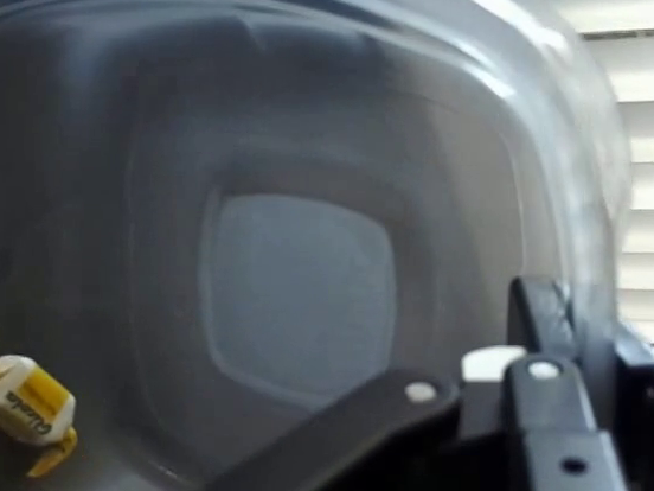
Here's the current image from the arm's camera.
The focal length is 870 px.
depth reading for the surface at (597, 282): 148 millimetres.
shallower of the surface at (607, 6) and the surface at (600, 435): The surface at (600, 435).
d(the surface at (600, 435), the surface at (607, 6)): 558 millimetres.
